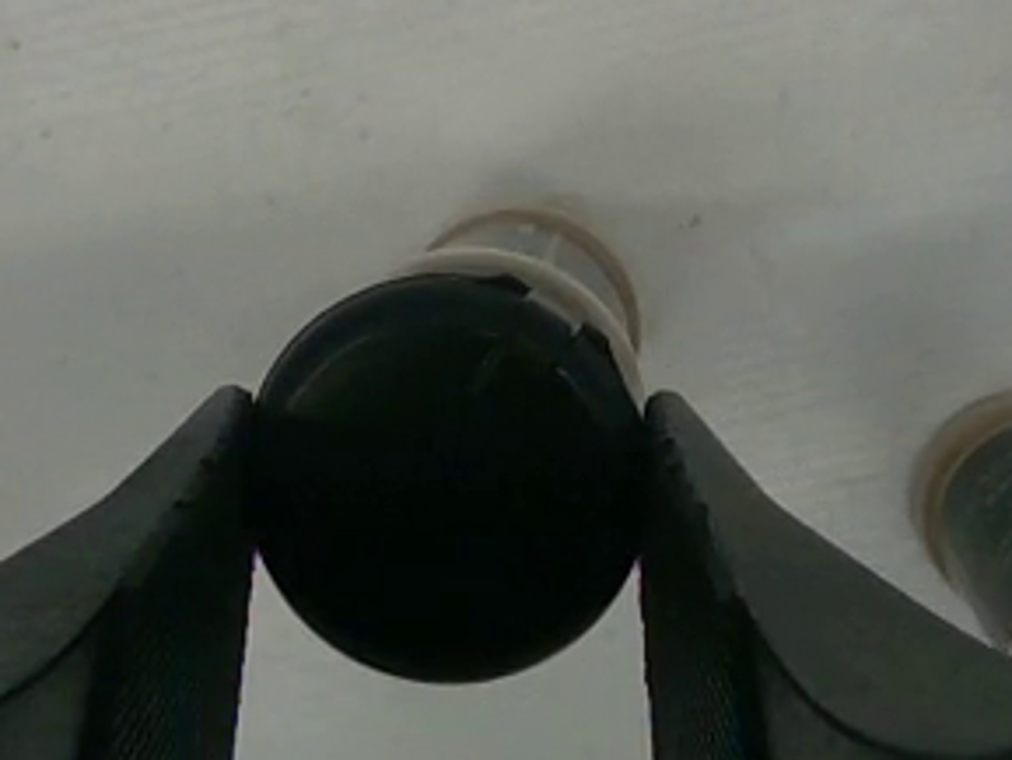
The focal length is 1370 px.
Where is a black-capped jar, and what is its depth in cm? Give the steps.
Position in the image: (446, 509)
Endpoints: (253, 444), (639, 444)
Size in the image = 639 - 253 = 386 px
True size ≈ 3.8 cm
Depth = focal length * true size / size in the image = 1370 * 3.8 / 386 = 13.5 cm
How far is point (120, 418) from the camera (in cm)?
26.4
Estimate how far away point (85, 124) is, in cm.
25.6
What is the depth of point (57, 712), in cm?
7.9
